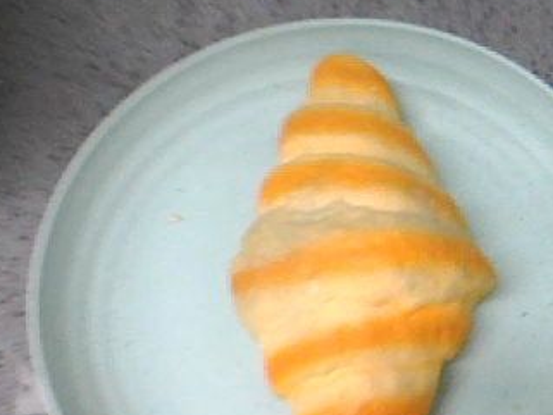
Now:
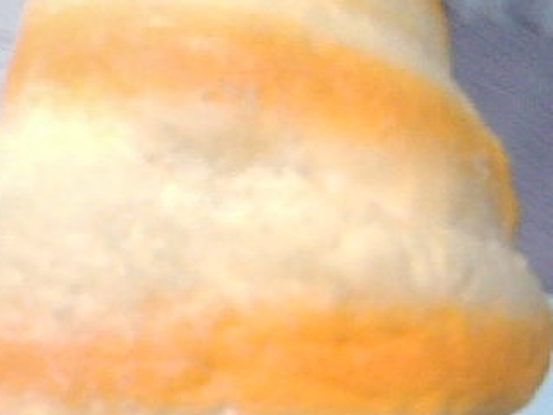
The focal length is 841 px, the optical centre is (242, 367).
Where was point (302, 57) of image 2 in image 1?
moved
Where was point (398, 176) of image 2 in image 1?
moved
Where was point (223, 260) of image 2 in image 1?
moved
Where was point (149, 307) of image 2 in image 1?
moved
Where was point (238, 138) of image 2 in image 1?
moved
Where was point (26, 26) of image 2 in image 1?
moved
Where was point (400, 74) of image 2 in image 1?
moved
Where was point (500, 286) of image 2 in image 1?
moved
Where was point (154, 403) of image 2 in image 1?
moved
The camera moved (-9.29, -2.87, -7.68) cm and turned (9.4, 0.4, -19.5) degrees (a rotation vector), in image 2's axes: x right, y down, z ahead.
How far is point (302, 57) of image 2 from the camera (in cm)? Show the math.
Same point in image 1: it moved, so can't triangulate
Depth ~ 9.1 cm
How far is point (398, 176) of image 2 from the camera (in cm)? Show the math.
Same point in image 1: it moved, so can't triangulate
Depth ~ 9.3 cm
